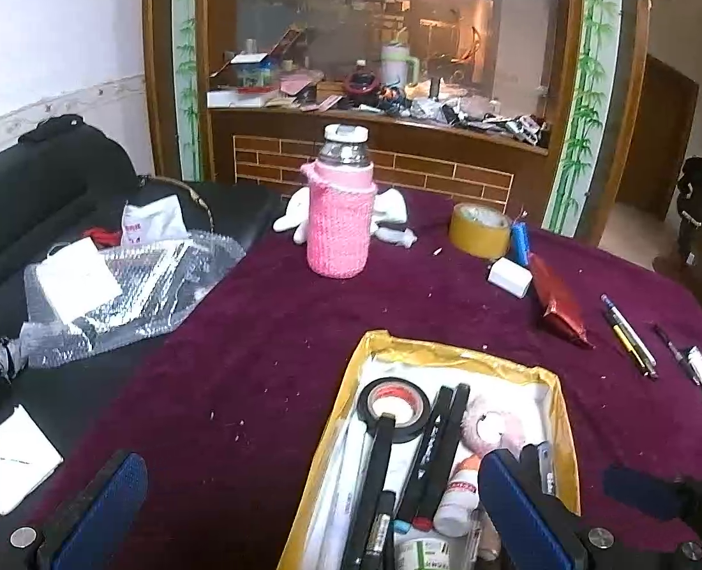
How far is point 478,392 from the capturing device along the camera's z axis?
0.324 metres

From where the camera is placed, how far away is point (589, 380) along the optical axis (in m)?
0.380

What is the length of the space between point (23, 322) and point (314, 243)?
0.820 metres

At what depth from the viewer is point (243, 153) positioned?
1.330 meters

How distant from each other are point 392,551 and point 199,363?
0.787 feet

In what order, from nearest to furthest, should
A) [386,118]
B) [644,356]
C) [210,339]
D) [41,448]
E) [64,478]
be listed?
1. [64,478]
2. [210,339]
3. [644,356]
4. [41,448]
5. [386,118]

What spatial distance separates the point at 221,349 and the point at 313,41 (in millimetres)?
1263

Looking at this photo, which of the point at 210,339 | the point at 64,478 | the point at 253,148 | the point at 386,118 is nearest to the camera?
the point at 64,478

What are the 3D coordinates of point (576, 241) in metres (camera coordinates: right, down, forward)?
(0.464, -0.102, 0.708)

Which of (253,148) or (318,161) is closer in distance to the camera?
(318,161)

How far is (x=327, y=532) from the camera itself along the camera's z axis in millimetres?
214

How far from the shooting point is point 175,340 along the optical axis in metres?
0.364

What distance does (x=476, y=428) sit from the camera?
28.2 centimetres

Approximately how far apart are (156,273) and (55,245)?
1.230 ft

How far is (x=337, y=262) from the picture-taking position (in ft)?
1.551

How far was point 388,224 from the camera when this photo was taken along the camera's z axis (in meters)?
0.612

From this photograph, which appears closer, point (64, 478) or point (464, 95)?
point (64, 478)

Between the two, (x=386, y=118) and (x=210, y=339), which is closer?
(x=210, y=339)

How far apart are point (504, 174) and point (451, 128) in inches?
8.89

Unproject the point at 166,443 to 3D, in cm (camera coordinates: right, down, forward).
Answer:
(-14.5, 12.2, 26.4)

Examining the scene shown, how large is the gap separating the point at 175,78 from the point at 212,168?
445 mm

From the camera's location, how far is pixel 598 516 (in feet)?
0.788

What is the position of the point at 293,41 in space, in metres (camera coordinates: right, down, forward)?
(-0.175, -0.887, 1.202)
